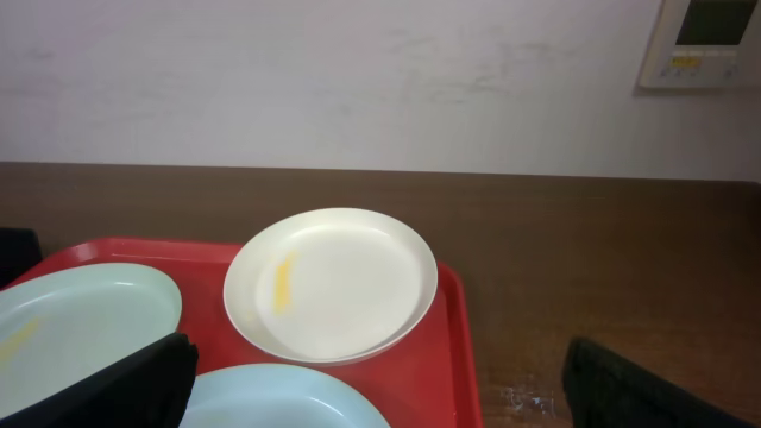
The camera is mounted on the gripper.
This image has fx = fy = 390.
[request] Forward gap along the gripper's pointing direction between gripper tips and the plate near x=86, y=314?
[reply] about 0.194 m
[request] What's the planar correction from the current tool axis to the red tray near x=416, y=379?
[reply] 0.028 m to the right, 0.155 m down
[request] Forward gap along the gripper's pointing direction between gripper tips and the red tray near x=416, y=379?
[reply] about 0.132 m
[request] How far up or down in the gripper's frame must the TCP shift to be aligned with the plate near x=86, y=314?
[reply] 0.149 m down
